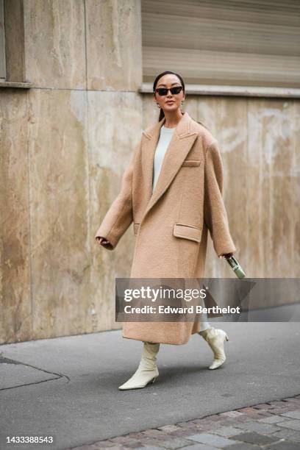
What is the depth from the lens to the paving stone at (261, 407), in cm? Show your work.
Opposite edges: (250, 407), (271, 404)
Actual size parallel to the image plane ≈ 13.3 cm
Size in pixels = √((271 − 250)² + (407 − 404)²) = 21 px
Focal length ≈ 820 px
Distance = focal length × actual size / size in pixels = 820 × 13.3 / 21 = 519.3 cm
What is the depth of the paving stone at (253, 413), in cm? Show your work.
Opposite edges: (238, 410), (269, 414)
Actual size parallel to the image plane ≈ 18.8 cm
Size in pixels = √((269 − 238)² + (414 − 410)²) = 31 px
Distance = focal length × actual size / size in pixels = 820 × 18.8 / 31 = 497.3 cm
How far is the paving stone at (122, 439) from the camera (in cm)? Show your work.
Opposite edges: (109, 440), (138, 440)
Actual size parallel to the image plane ≈ 15.4 cm
Size in pixels = 138 − 109 = 29 px
Distance = focal length × actual size / size in pixels = 820 × 15.4 / 29 = 435.4 cm
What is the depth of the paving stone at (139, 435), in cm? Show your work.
Opposite edges: (128, 436), (151, 432)
Actual size parallel to the image plane ≈ 12.7 cm
Size in pixels = √((151 − 128)² + (436 − 432)²) = 23 px
Distance = focal length × actual size / size in pixels = 820 × 12.7 / 23 = 452.8 cm
